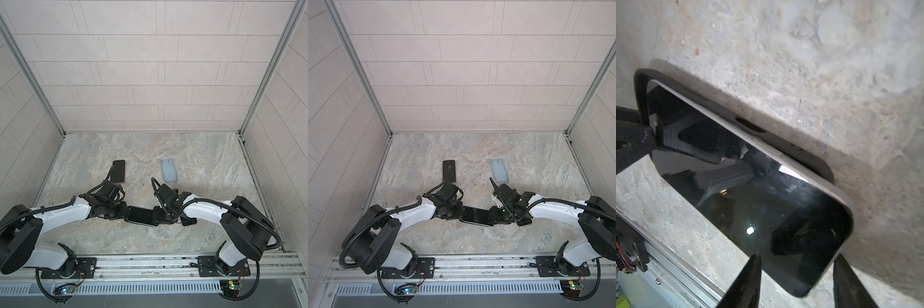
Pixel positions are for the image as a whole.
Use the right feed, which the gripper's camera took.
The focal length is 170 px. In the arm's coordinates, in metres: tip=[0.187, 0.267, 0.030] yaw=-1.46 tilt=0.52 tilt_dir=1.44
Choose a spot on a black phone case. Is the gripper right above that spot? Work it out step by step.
Black phone case: pixel (641, 85)
Spot straight below the gripper: (794, 259)
Error right in the picture ≈ -0.112 m
Error up in the picture ≈ 0.088 m
Picture right, in the arm's axes = (cos(yaw), sin(yaw)) = (cos(-1.46), sin(-1.46)) = (0.111, -0.994)
Picture up, in the arm's axes = (-sin(yaw), cos(yaw)) = (0.994, 0.111)
Move = error right × picture right + error up × picture up = -0.112 × (0.111, -0.994) + 0.088 × (0.994, 0.111) = (0.075, 0.121) m
Target = tip + move = (0.187, 0.267) + (0.075, 0.121) = (0.262, 0.388) m
Distance to move = √(0.075² + 0.121²) = 0.142 m
Lined up (within 0.02 m)? 0.142 ≥ 0.02, so no
